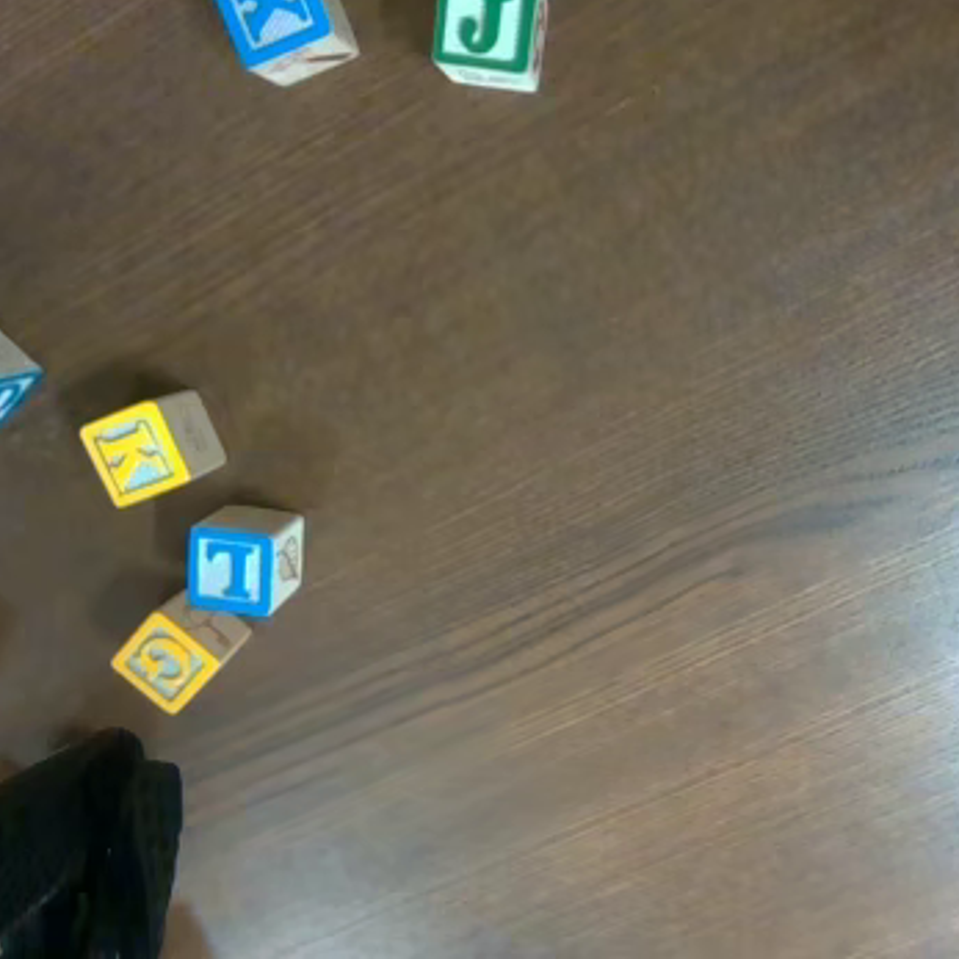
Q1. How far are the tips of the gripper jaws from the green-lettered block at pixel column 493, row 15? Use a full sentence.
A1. The distance from the fingertips to the green-lettered block at pixel column 493, row 15 is 25.0cm.

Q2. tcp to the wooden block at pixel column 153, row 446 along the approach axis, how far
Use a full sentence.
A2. In the pointing direction, the distance still to close between the jaws and the wooden block at pixel column 153, row 446 is 20.8cm.

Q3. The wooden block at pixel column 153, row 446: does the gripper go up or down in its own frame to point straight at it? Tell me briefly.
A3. You'd move down.

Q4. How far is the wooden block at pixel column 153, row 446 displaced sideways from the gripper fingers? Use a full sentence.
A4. Taken left-right from the claw, the wooden block at pixel column 153, row 446 is located 15.2cm left.

